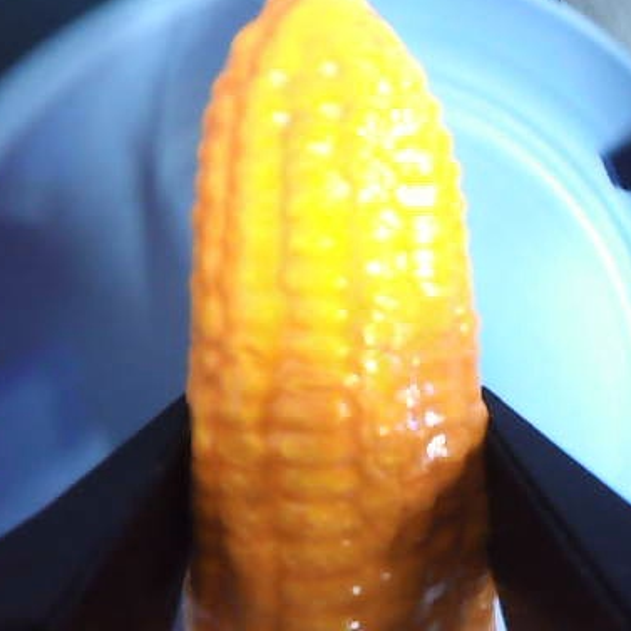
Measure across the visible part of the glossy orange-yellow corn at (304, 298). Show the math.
Physical size ≈ 3.6 cm
Endpoints: (191, 298), (472, 298)
Size in the image = 472 − 191 = 281 px
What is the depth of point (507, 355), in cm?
21.9
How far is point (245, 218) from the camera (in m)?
0.093
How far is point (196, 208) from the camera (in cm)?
9.9
